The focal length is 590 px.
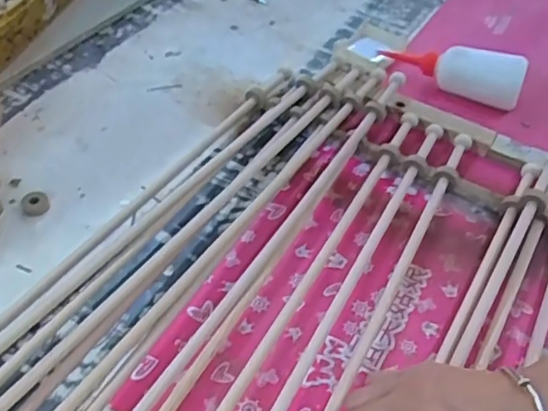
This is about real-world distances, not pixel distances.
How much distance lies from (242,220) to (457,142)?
25.5cm

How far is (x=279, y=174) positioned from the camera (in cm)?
62.5

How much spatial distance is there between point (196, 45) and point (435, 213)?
0.388 m

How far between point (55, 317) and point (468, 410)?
0.333 meters

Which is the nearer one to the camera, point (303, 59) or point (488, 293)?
point (488, 293)

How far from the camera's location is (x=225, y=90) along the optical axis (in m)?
0.716

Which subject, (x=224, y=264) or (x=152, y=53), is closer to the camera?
(x=224, y=264)

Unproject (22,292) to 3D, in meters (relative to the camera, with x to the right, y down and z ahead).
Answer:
(-0.215, 0.074, 0.514)

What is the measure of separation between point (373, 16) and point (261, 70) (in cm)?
21.3

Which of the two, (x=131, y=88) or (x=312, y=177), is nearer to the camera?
(x=312, y=177)

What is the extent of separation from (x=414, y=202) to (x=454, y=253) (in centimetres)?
7.2

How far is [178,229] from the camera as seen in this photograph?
1.890ft

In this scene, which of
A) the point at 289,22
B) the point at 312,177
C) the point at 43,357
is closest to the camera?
the point at 43,357

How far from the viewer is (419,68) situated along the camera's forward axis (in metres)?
0.723

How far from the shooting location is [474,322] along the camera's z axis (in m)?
0.504

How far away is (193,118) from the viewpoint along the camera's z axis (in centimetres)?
68.6

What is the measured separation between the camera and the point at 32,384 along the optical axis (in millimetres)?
457

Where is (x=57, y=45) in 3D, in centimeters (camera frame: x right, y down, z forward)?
(-27.6, -20.5, 76.5)

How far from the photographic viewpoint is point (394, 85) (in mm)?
683

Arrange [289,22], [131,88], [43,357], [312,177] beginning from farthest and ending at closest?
[289,22]
[131,88]
[312,177]
[43,357]

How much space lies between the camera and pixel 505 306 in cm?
51.3

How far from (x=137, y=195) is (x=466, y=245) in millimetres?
327

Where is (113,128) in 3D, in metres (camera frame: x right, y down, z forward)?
(-0.177, -0.085, 0.658)
